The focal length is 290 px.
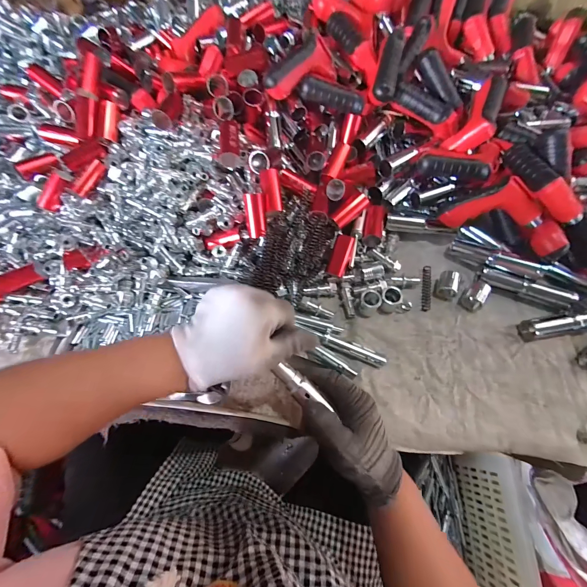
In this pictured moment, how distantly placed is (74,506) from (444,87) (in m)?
0.923

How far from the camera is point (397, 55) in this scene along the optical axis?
0.448 metres

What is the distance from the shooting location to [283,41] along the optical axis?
0.512 metres

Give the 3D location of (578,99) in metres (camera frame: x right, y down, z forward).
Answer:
(0.560, -0.381, 0.566)

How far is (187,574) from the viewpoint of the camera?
0.701ft

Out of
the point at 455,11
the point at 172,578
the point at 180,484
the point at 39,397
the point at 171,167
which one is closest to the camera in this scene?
the point at 172,578

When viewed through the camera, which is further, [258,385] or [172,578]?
[258,385]

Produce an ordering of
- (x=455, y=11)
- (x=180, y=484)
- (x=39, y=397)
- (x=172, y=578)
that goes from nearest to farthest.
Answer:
(x=172, y=578) < (x=39, y=397) < (x=180, y=484) < (x=455, y=11)

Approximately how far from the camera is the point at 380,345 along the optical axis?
412 millimetres

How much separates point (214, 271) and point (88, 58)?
380 mm

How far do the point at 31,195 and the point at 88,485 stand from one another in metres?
0.500

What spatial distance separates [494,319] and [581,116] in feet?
1.628

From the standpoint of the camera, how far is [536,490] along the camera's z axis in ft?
1.430

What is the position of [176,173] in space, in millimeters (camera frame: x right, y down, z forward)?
(-169, -173, 414)

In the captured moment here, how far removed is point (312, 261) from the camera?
44.6 cm

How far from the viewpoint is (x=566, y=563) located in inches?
15.88

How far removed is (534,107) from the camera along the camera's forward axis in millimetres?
569

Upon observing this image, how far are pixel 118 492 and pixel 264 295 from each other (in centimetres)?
53.9

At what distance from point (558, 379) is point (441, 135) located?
0.409 meters

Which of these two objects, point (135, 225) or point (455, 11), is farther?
point (455, 11)

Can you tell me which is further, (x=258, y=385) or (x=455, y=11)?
(x=455, y=11)

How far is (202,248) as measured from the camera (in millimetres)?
452

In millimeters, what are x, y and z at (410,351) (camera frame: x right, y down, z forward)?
(165, 81, 404)
